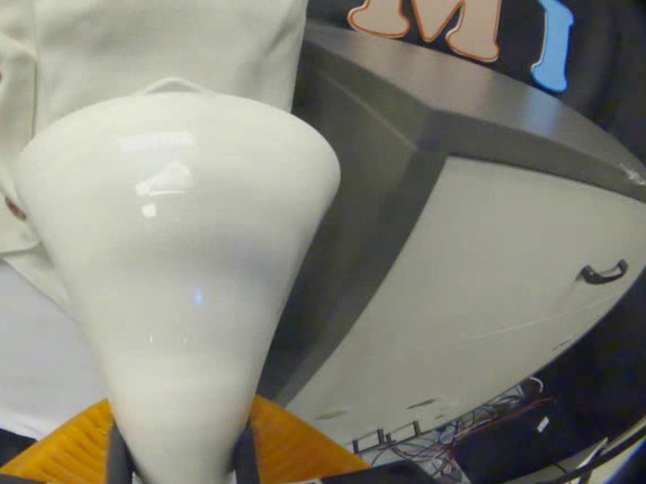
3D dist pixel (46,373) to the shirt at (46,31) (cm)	20.6
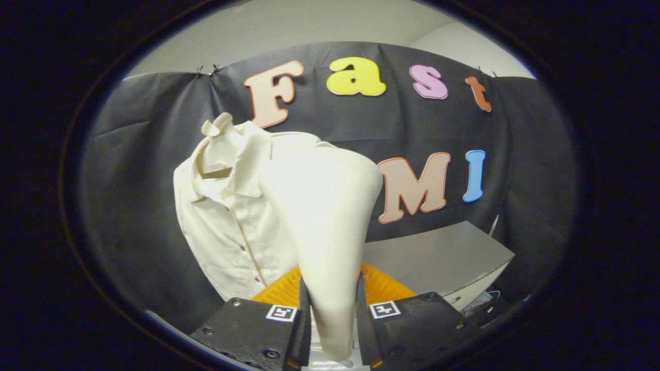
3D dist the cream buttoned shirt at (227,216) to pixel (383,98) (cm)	66.8
